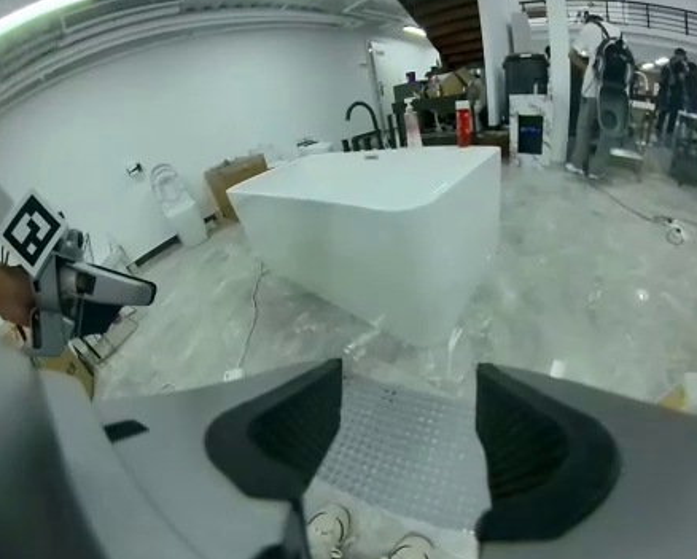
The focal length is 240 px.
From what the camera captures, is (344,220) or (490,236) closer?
(344,220)

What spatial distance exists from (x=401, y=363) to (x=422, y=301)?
11.28 inches

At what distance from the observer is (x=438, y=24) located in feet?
8.440

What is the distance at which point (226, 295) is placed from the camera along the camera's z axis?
159.7 centimetres

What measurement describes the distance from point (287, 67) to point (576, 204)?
433.1 centimetres

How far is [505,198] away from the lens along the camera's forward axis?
1569mm

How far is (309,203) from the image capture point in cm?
78.8

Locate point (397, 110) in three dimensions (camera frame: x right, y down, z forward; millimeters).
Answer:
(584, -2362, 2824)

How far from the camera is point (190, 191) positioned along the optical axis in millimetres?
2939

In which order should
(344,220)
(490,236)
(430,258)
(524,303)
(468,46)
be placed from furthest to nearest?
(468,46)
(490,236)
(524,303)
(344,220)
(430,258)

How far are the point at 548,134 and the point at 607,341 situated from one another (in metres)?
2.265

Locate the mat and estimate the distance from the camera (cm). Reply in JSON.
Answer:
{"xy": [401, 456], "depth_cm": 61.6}

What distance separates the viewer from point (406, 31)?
372.5 centimetres

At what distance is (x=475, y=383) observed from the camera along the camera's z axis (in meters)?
0.694

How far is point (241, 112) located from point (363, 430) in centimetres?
393.7

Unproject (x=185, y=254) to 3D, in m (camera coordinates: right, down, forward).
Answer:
(-1.827, -0.236, 2.543)

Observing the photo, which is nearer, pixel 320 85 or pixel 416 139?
pixel 416 139

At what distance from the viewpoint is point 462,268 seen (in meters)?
0.788
